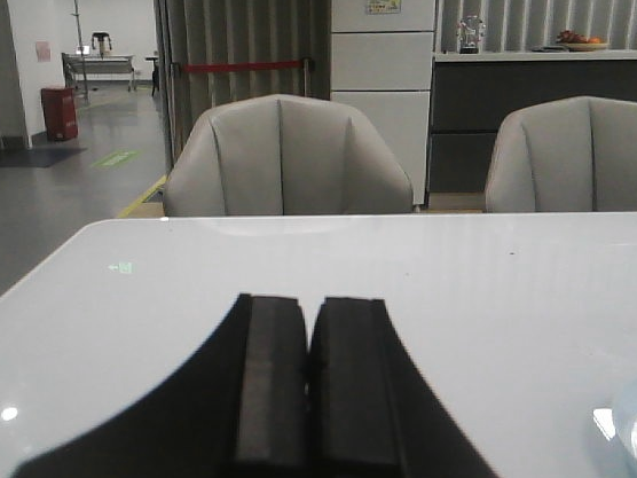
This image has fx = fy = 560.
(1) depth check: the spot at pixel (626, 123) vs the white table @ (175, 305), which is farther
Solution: The spot at pixel (626, 123).
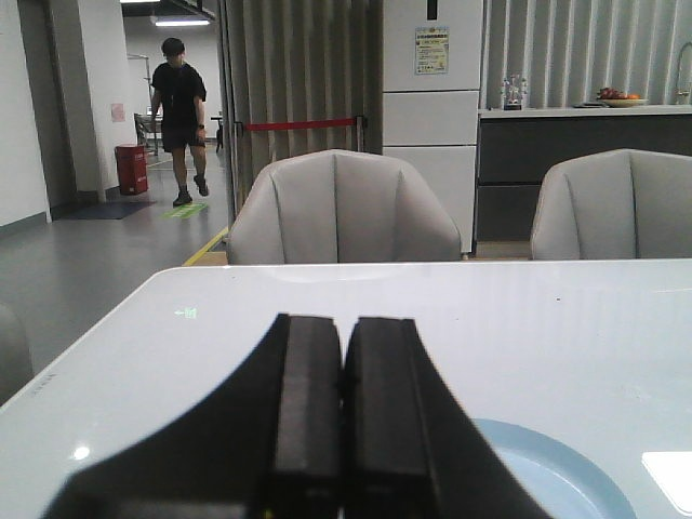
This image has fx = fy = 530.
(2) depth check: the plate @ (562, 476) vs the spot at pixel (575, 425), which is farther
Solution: The spot at pixel (575, 425).
